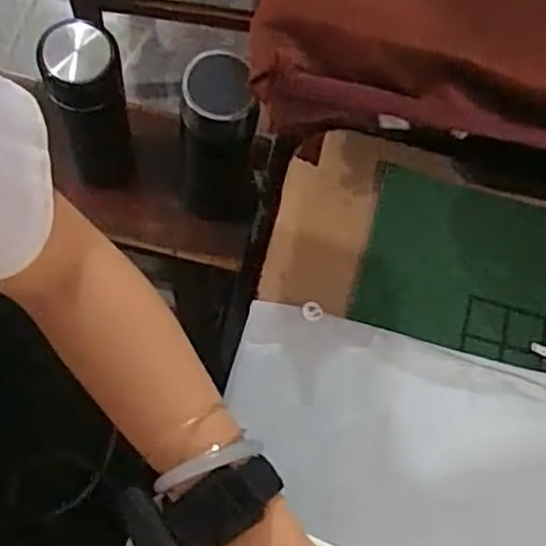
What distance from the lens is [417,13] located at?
432 mm

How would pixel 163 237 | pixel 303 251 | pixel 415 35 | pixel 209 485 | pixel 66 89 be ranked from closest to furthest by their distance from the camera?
pixel 209 485 < pixel 415 35 < pixel 303 251 < pixel 66 89 < pixel 163 237

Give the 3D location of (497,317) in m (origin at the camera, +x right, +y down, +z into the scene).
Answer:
(0.160, 0.032, 0.489)

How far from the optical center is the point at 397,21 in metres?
0.428

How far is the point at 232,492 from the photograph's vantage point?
357 millimetres

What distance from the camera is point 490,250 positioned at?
50.3 centimetres

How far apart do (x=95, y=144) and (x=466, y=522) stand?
0.502 meters

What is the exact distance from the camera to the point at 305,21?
432 mm

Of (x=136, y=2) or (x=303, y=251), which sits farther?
(x=136, y=2)

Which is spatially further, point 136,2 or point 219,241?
point 136,2

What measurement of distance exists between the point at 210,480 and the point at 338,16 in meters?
0.288

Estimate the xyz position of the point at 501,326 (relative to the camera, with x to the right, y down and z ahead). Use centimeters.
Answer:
(16.2, 3.9, 48.6)

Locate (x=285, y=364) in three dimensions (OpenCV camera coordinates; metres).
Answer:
(0.009, 0.063, 0.463)

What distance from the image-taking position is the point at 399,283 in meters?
0.493

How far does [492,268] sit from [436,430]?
12.7cm

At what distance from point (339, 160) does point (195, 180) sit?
253 mm

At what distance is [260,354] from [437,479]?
0.475ft

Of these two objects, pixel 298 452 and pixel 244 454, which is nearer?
pixel 244 454

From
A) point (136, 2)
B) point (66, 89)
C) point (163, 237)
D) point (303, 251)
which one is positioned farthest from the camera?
point (136, 2)

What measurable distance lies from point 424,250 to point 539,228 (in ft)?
0.283

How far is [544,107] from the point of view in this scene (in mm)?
441

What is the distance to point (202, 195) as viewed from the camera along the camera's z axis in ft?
2.379

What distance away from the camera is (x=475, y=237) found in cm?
50.6
